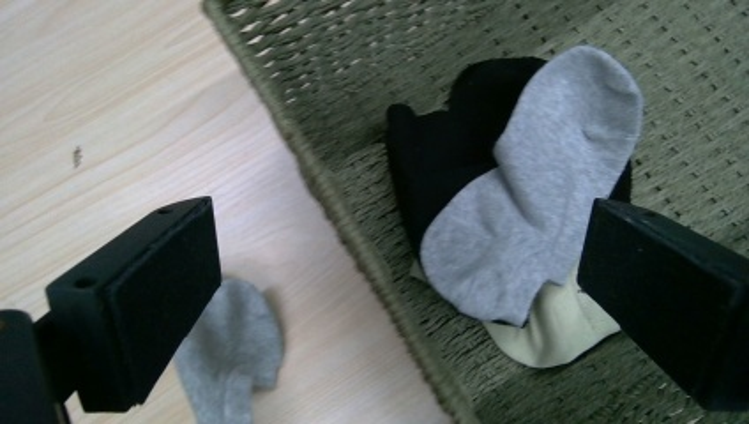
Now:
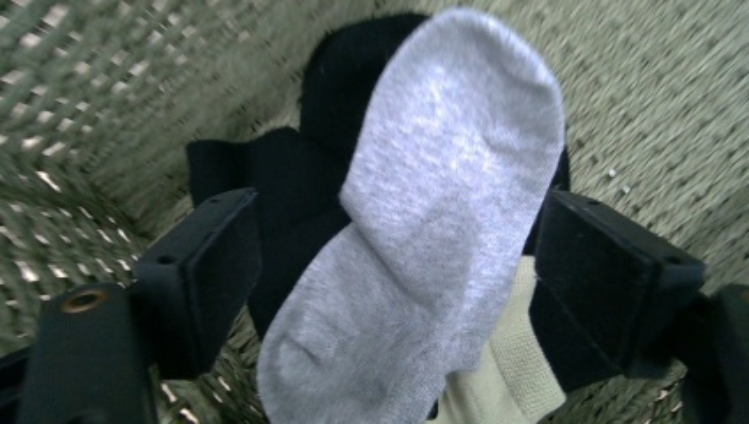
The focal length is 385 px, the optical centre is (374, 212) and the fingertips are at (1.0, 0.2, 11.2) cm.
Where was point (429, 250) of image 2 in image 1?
[545, 188]
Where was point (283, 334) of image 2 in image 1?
[438, 231]
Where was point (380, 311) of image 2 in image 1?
[510, 221]
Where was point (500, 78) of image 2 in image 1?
[601, 92]
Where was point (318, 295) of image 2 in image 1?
[461, 214]
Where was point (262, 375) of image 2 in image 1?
[424, 251]
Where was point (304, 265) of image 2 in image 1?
[455, 192]
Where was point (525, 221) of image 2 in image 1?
[605, 189]
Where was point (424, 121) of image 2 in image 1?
[550, 110]
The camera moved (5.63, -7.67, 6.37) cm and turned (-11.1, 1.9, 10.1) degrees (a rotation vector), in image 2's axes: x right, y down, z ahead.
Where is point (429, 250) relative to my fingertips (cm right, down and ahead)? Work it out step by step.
Match in image 1: (545, 188)
Lens distortion: small
With the camera's turn undone = (545, 188) rotated by (11.1, -1.9, -10.1) degrees = (523, 83)
Parallax in y = 83 - 250 = -167 px
Pixels from centre = 83 - 212 = -129 px
Depth = (focal length * move down - pixels from centre * move ahead) / parallax = (385 * (-7.67) - (-129) * 6.37) / (-167) = (-2952.95 - (-821.73)) / (-167) = -2131.22 / (-167) = 12.8 cm
Right of the camera = (x - centre x) * depth / focal length = (429 - 374) * 12.8 / 385 = 1.8 cm
Down from the camera = (y - centre y) * depth / focal length = (250 - 212) * 12.8 / 385 = 1.3 cm
From the fingertips = (right, down, depth) - fingertips = (1.8, 1.3, 12.8) - (1.0, 0.2, 11.2) = (0.8, 1.1, 1.6) cm
If I closed now, would that point be between the fingertips? maybe
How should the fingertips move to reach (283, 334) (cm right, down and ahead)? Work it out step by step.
Match in image 1: (438, 231)
Lens distortion: small
With the camera's turn undone = (438, 231) rotated by (11.1, -1.9, -10.1) degrees = (421, 146)
Parallax in y = 146 - 334 = -188 px
Pixels from centre = 146 - 212 = -66 px
Depth = (focal length * move down - pixels from centre * move ahead) / parallax = (385 * (-7.67) - (-66) * 6.37) / (-188) = (-2952.95 - (-420.42)) / (-188) = -2532.53 / (-188) = 13.5 cm
Right of the camera = (x - centre x) * depth / focal length = (283 - 374) * 13.5 / 385 = -3.2 cm
Down from the camera = (y - centre y) * depth / focal length = (334 - 212) * 13.5 / 385 = 4.3 cm
From the fingertips = (right, down, depth) - fingertips = (-3.2, 4.3, 13.5) - (1.0, 0.2, 11.2) = (-4.2, 4.1, 2.3) cm
If I closed now, would that point be between the fingertips? no
